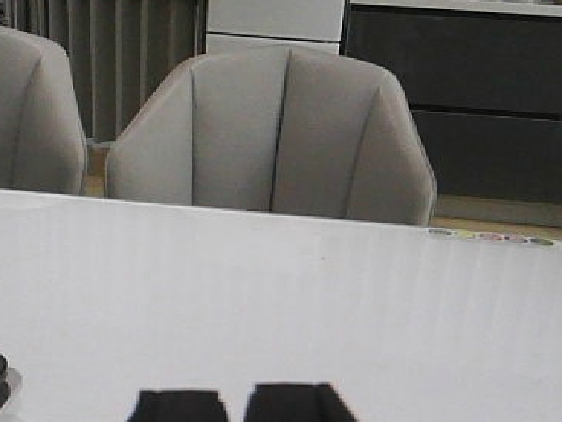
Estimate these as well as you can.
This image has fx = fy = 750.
Seen from the camera, the point at (x=202, y=121) lies at a depth of 1176 mm.
The straight-line distance between the point at (x=202, y=121) and the point at (x=419, y=242) is 461 mm.
The point at (x=521, y=367) lies at a distance from the point at (x=19, y=113) of about 863 mm.
Going straight from the point at (x=538, y=295) to the point at (x=28, y=257) covers 487 mm.
The z-distance from the camera to the point at (x=19, y=113) is 1157 mm.
